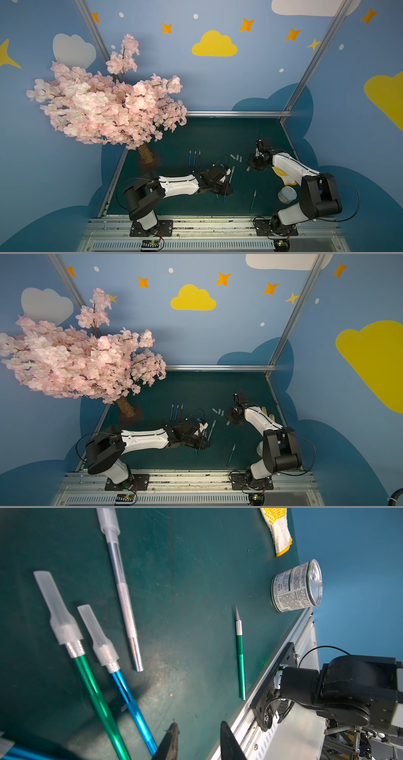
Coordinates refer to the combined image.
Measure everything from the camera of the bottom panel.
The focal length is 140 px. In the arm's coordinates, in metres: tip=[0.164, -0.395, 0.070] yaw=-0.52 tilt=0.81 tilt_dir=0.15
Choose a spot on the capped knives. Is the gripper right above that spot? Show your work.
Capped knives: at (75, 649)
Where the gripper would land: (162, 696)
Offset right in the picture: about -0.065 m
Offset up in the picture: about 0.046 m
Picture right, in the arm's axes = (cos(yaw), sin(yaw)) = (cos(-0.52), sin(-0.52)) = (0.868, -0.497)
Picture up, in the arm's axes = (-sin(yaw), cos(yaw)) = (0.497, 0.868)
Move = offset right * picture right + offset up * picture up = -0.065 * (0.868, -0.497) + 0.046 * (0.497, 0.868) = (-0.034, 0.072) m
Target = tip + move = (0.164, -0.395) + (-0.034, 0.072) = (0.130, -0.323) m
Distance to move = sqrt((-0.034)^2 + 0.072^2) = 0.080 m
Lined up (within 0.02 m)? 0.080 >= 0.02, so no
